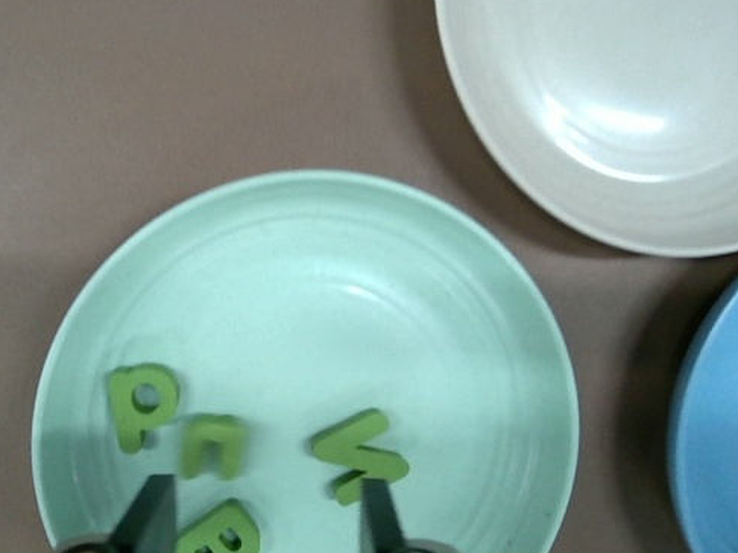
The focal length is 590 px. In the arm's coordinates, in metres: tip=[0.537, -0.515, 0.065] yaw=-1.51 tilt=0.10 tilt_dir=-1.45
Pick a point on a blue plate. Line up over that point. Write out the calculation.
Blue plate: at (729, 404)
Going straight down, the gripper lands at: (261, 450)
Gap right in the picture ≈ 0.185 m
Gap up in the picture ≈ 0.013 m
Picture right, in the arm's axes = (cos(yaw), sin(yaw)) = (cos(-1.51), sin(-1.51)) = (0.061, -0.998)
Picture up, in the arm's axes = (-sin(yaw), cos(yaw)) = (0.998, 0.061)
Move = gap right · picture right + gap up · picture up = 0.185 · (0.061, -0.998) + 0.013 · (0.998, 0.061) = (0.024, -0.184) m
Goal = tip + move = (0.537, -0.515) + (0.024, -0.184) = (0.561, -0.699) m
Length of the move = √(0.024² + (-0.184)²) = 0.186 m
Lined up already (within 0.02 m)? 0.186 ≥ 0.02, so no
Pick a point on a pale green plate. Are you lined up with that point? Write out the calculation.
Pale green plate: at (304, 298)
Going straight down, the gripper lands at: (261, 450)
Gap right in the picture ≈ 0.017 m
Gap up in the picture ≈ 0.058 m
Picture right, in the arm's axes = (cos(yaw), sin(yaw)) = (cos(-1.51), sin(-1.51)) = (0.061, -0.998)
Picture up, in the arm's axes = (-sin(yaw), cos(yaw)) = (0.998, 0.061)
Move = gap right · picture right + gap up · picture up = 0.017 · (0.061, -0.998) + 0.058 · (0.998, 0.061) = (0.059, -0.013) m
Goal = tip + move = (0.537, -0.515) + (0.059, -0.013) = (0.596, -0.528) m
Length of the move = √(0.059² + (-0.013)²) = 0.060 m
Lined up (within 0.02 m)? 0.060 ≥ 0.02, so no
